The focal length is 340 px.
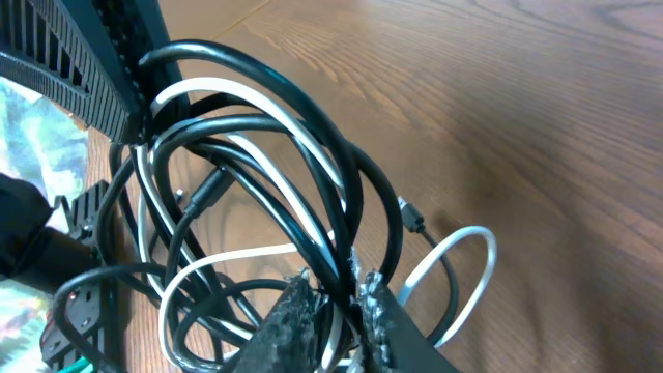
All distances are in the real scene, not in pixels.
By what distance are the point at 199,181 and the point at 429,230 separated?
1.084 ft

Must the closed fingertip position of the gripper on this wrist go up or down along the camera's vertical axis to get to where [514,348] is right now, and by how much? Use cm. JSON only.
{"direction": "down", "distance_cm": 7.0}

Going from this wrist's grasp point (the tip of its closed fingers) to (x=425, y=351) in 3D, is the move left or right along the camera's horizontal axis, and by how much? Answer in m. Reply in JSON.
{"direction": "right", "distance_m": 0.018}

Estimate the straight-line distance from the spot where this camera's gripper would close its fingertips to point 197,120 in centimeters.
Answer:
6.5

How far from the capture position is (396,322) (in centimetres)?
7.0

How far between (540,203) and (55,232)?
1.589 feet

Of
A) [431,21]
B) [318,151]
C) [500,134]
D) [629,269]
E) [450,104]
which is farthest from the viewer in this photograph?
[431,21]

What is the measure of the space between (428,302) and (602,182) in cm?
16.3

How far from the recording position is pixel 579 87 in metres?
0.320

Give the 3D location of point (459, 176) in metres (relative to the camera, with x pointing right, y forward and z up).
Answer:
(0.121, 0.310, 0.007)

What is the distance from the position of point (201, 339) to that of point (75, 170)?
79.5 centimetres

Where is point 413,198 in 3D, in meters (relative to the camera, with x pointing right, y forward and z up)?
(0.080, 0.315, -0.013)

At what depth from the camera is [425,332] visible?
0.239 meters

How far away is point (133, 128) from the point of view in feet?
0.296

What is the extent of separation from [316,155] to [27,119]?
3.186ft

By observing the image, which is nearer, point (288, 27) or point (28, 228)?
point (28, 228)

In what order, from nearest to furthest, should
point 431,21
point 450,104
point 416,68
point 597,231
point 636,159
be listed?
point 597,231
point 636,159
point 450,104
point 416,68
point 431,21

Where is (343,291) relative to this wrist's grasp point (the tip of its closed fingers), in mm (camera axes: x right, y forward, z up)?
(5, 8, 2)

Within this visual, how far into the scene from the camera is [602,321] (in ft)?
0.670

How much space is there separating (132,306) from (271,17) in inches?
26.60

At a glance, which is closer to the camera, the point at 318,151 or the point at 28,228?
the point at 318,151

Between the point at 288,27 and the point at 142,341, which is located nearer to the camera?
the point at 142,341

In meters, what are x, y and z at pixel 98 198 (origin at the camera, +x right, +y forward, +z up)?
(-0.363, 0.528, -0.022)

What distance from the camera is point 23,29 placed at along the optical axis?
9.4 cm

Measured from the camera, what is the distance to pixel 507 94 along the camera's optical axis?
1.150 feet

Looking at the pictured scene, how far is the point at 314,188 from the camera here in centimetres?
37.6

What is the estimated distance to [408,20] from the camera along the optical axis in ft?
1.730
